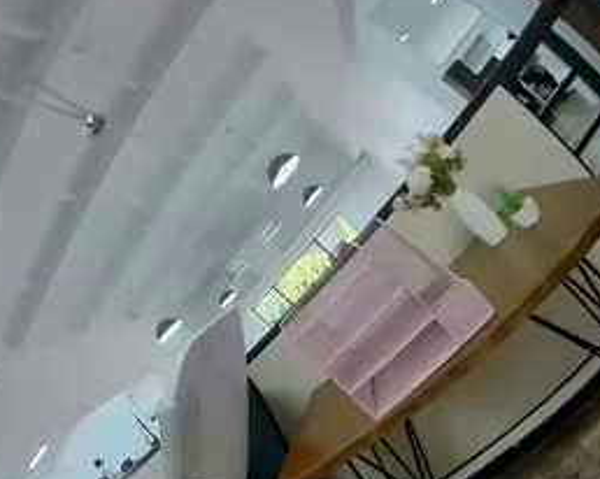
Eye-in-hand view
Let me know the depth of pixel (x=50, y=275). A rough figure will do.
Approximately 142 inches.

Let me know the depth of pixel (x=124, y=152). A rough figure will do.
Approximately 144 inches.

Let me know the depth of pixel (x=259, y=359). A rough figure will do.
Approximately 53 inches.

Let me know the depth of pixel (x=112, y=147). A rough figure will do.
Approximately 137 inches.

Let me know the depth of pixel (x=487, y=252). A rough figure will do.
Approximately 39 inches.

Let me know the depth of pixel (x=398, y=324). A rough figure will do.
Approximately 28 inches.

